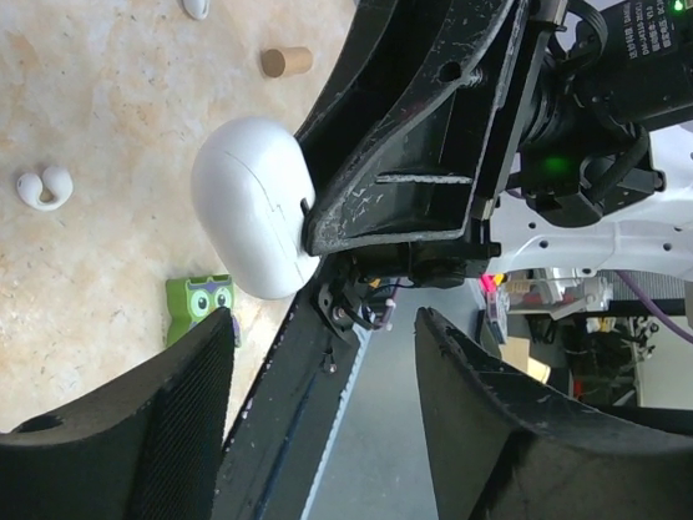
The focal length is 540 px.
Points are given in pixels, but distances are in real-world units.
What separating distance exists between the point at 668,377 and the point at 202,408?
20.050 ft

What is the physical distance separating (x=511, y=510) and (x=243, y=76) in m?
0.430

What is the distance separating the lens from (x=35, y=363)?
27.6 centimetres

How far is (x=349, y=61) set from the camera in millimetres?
210

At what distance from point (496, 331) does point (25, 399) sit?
0.876 meters

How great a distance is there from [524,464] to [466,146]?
160mm

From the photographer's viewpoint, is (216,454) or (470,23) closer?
(216,454)

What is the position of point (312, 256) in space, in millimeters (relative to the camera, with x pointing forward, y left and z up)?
(179, 12, 1)

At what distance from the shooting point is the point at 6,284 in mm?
266

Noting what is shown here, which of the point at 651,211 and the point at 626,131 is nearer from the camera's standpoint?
the point at 626,131

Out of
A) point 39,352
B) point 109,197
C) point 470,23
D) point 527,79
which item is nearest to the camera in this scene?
point 470,23

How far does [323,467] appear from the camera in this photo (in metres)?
0.501

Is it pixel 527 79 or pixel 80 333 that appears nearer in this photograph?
pixel 527 79

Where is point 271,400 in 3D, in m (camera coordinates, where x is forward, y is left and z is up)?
(0.445, 0.063, -0.116)

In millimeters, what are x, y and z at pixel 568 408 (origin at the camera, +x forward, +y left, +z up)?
(83, -34, -22)

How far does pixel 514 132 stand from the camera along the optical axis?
0.723 feet

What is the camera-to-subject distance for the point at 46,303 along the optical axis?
0.931 feet

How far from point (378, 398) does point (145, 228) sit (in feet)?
1.188

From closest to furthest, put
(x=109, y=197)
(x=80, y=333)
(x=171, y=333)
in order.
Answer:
(x=80, y=333), (x=109, y=197), (x=171, y=333)

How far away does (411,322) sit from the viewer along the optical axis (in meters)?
0.715

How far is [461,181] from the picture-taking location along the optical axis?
0.214 metres

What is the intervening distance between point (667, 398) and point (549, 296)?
15.989 feet

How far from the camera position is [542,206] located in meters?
0.328
